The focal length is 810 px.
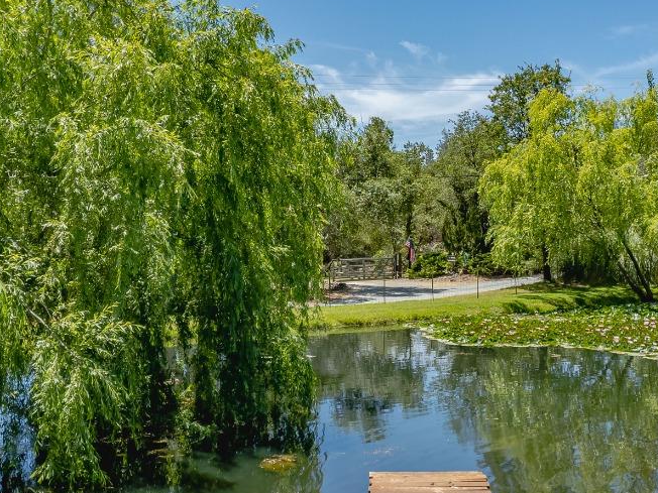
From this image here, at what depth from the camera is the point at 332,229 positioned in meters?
38.8

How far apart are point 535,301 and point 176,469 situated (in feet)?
65.0

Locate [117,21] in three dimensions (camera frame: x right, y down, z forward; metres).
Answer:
(-3.41, -3.70, 13.59)

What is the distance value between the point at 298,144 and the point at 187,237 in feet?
9.50

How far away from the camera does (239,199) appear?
1301cm

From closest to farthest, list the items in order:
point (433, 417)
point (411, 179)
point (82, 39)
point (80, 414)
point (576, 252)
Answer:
point (80, 414) → point (82, 39) → point (433, 417) → point (576, 252) → point (411, 179)

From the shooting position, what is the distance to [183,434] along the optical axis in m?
13.3

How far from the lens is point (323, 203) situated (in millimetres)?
15613

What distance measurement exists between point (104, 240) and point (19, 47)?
9.55ft

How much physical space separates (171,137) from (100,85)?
1171 mm

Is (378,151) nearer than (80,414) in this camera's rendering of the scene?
No

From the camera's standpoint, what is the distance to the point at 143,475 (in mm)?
12735

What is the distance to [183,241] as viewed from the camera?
12.7 m

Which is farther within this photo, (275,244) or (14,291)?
(275,244)

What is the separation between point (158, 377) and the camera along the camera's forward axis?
13.3 m

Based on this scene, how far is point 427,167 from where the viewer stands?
178 feet

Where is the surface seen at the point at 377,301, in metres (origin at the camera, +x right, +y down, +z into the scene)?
(2.04, 2.20, 32.45)

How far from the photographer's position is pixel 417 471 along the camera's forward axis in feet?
40.2

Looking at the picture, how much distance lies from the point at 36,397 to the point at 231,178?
4.32 meters

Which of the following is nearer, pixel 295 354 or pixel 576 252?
pixel 295 354

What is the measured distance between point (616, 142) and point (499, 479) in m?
21.3

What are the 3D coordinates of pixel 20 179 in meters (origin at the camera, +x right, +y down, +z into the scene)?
(-4.16, -0.93, 11.61)

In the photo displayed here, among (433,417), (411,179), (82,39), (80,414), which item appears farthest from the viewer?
(411,179)
